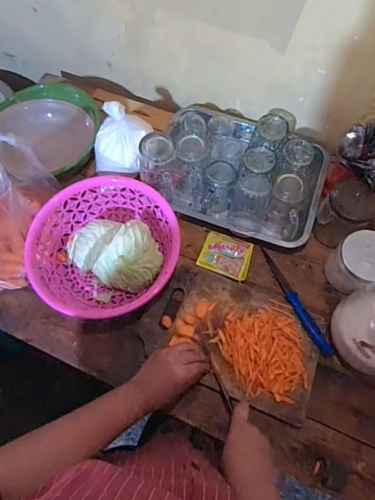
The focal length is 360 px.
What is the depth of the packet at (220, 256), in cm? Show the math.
Endpoints: (201, 248), (249, 264)
True size ≈ 9.8 cm
Size in pixels = sqrt((249 - 201)^2 + (264 - 248)^2) = 51 px
Distance = focal length * true size / size in pixels = 360 * 9.8 / 51 = 69.2 cm
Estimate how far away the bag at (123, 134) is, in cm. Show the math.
Endpoints: (118, 102), (118, 174)
True size ≈ 13.8 cm
Size in pixels = 174 - 102 = 72 px
Distance = focal length * true size / size in pixels = 360 * 13.8 / 72 = 69.0 cm
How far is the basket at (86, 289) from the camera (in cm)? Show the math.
Endpoints: (23, 248), (180, 248)
True size ≈ 28.5 cm
Size in pixels = 180 - 23 = 157 px
Distance = focal length * true size / size in pixels = 360 * 28.5 / 157 = 65.4 cm
